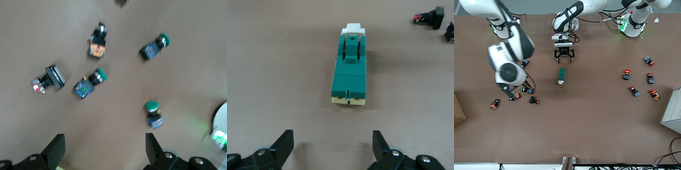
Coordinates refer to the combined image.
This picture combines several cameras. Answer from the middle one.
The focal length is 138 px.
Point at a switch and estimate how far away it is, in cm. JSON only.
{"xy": [349, 76], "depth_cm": 18.2}
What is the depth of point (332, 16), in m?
0.37
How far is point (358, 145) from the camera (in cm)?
15.2
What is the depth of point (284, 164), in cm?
14.1
